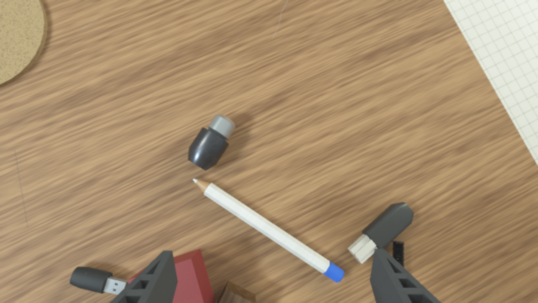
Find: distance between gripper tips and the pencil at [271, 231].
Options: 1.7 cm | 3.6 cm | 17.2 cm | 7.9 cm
7.9 cm
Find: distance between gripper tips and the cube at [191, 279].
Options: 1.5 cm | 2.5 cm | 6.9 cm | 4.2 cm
6.9 cm
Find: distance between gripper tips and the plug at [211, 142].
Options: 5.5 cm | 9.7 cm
9.7 cm
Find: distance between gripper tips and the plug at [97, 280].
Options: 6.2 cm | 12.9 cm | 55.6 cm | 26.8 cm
12.9 cm
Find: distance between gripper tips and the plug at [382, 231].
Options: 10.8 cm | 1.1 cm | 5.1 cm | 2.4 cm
10.8 cm
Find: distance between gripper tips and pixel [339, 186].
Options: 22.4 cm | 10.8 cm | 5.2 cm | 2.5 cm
10.8 cm
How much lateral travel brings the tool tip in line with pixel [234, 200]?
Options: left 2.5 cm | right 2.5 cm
left 2.5 cm
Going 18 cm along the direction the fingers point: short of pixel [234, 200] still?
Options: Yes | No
No
